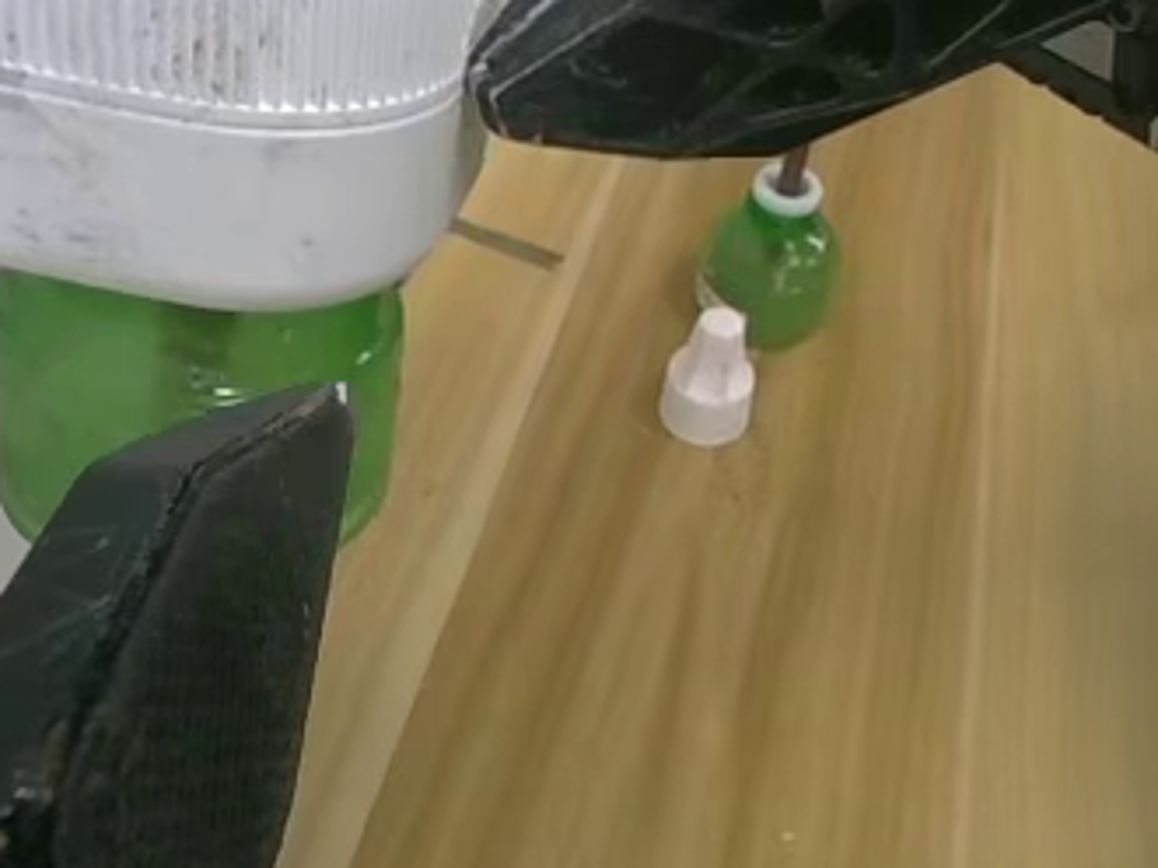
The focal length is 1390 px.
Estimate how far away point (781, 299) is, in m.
0.438
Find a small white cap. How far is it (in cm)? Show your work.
Location: (711, 379)
Edges: (697, 446), (725, 306)
Span in the image = √((725 − 697)² + (446 − 306)²) = 143 px
Real span ≈ 4.3 cm
Distance = focal length × real span / span in the image = 1390 × 4.3 / 143 = 41.8 cm
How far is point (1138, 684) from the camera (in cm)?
37.0
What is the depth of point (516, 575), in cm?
37.6
